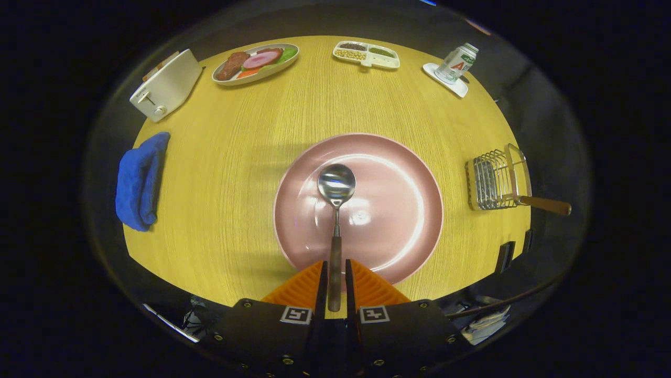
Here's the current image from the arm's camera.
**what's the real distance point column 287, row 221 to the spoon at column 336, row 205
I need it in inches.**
2.3 in

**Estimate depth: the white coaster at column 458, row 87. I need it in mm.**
296 mm

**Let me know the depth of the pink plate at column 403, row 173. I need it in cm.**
20.8 cm

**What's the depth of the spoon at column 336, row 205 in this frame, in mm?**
185 mm

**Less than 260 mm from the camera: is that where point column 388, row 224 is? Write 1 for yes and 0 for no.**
1

